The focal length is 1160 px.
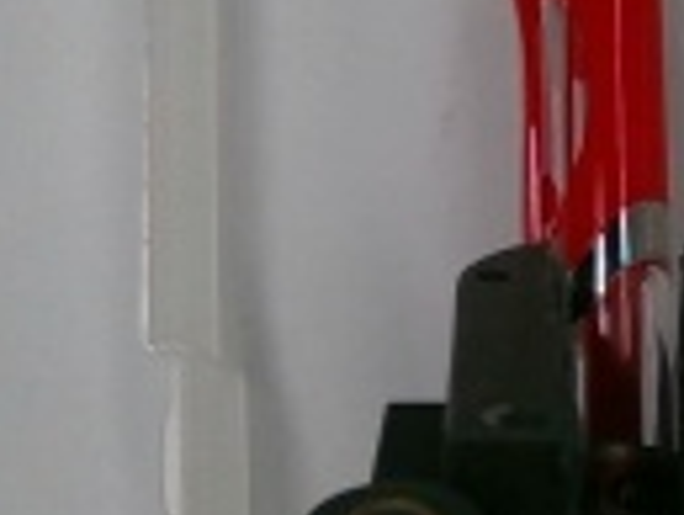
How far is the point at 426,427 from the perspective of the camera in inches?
3.33

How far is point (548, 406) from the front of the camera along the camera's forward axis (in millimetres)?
73

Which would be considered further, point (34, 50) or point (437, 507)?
point (34, 50)

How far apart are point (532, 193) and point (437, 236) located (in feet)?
0.10

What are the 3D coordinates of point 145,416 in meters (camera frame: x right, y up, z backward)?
(-0.020, -0.017, -0.127)

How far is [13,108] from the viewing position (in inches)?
5.45

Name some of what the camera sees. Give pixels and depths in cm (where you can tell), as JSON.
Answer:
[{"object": "clear plastic hinged case", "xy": [257, 151]}, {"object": "slim red plastic pen", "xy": [591, 18], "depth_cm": 9.5}]

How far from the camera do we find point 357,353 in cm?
12.6

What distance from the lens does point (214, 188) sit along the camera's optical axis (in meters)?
0.13

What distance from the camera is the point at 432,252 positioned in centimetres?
12.7

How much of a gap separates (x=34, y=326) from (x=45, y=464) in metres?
0.01

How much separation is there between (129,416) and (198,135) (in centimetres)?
3.2

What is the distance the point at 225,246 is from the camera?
0.428 ft

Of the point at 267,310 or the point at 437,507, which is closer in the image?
the point at 437,507

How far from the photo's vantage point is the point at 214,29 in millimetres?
137

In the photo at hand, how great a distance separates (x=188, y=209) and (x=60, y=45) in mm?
26

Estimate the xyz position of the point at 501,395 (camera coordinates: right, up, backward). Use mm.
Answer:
(11, -9, -75)
